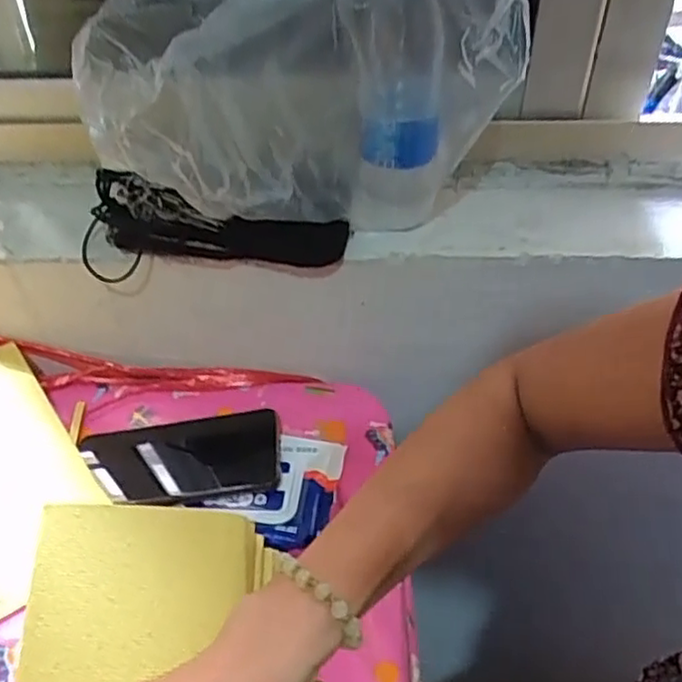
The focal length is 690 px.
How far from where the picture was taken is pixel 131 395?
62.0 cm

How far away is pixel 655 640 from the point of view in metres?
1.043

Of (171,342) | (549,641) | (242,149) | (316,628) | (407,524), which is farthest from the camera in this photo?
(549,641)

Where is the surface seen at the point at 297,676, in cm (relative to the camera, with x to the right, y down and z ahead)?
(-1.9, 14.4, 30.1)

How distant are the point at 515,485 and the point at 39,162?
50.3 cm

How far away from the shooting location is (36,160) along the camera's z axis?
24.47 inches

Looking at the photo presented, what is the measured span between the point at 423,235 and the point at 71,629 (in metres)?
0.380

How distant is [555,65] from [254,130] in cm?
24.6

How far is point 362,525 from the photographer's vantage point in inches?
13.99

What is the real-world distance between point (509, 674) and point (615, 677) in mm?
156

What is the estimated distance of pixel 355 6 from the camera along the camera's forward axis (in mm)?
437

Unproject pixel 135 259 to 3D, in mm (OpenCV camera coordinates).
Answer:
(-169, -67, 559)

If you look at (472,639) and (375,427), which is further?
(472,639)

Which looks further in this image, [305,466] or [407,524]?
[305,466]

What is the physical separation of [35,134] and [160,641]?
45.2cm

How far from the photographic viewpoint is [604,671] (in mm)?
1072

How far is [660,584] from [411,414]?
1.976ft

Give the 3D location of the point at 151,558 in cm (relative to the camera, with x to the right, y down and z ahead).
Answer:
(-10.5, 12.1, 38.5)

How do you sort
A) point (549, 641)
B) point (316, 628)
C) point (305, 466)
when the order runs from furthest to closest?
point (549, 641) > point (305, 466) > point (316, 628)

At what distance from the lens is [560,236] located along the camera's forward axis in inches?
21.99

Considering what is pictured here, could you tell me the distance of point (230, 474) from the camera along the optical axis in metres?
0.730

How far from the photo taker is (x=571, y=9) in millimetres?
486

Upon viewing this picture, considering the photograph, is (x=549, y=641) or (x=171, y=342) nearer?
(x=171, y=342)
